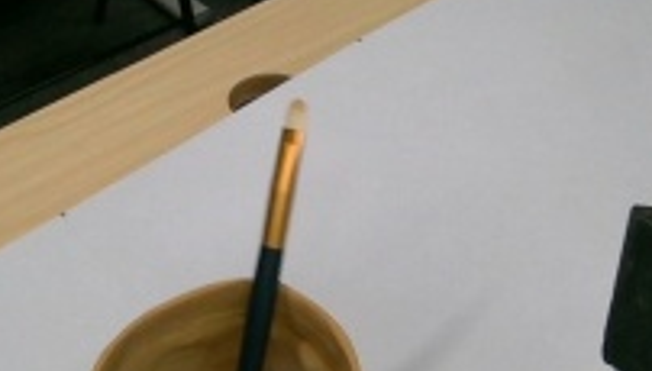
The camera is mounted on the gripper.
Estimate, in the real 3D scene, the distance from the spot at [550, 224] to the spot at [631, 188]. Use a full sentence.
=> The estimated distance from the spot at [631, 188] to the spot at [550, 224] is 5.0 cm.
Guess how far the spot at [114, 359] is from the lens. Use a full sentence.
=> Along the camera's viewing axis, the spot at [114, 359] is 19.1 cm out.
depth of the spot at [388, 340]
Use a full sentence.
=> The picture puts the spot at [388, 340] at a depth of 28.7 cm.
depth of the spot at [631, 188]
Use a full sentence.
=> The camera sees the spot at [631, 188] at a depth of 35.6 cm.
